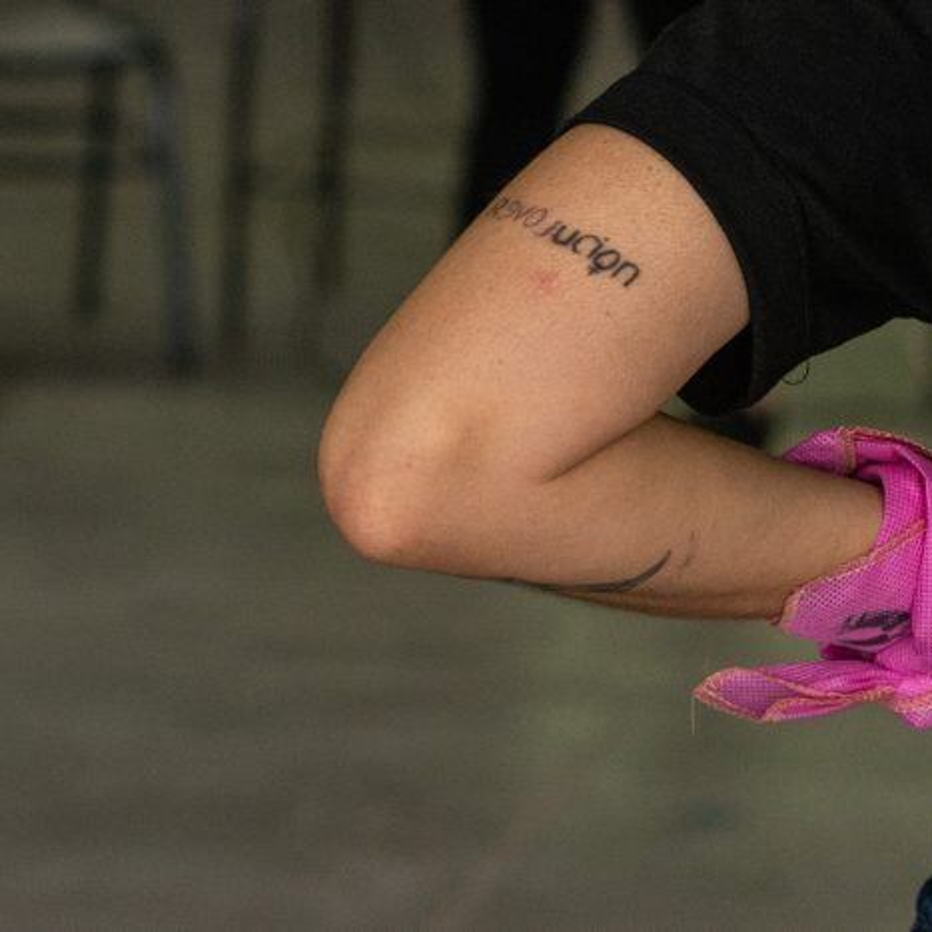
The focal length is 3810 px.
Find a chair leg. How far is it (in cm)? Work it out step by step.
Pixel: (170, 216)
Edge pixels: (154, 48), (186, 372)
Apparent size = sqrt((186 - 154)^2 + (372 - 48)^2) = 326 px
True size: about 40.6 cm
Distance = focal length * true size / apparent size = 3810 * 40.6 / 326 = 474.5 cm
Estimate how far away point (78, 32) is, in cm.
463.2
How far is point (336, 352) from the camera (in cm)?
487.2
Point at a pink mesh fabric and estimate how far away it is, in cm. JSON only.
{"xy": [895, 603], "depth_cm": 156.9}
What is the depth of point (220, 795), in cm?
318.6
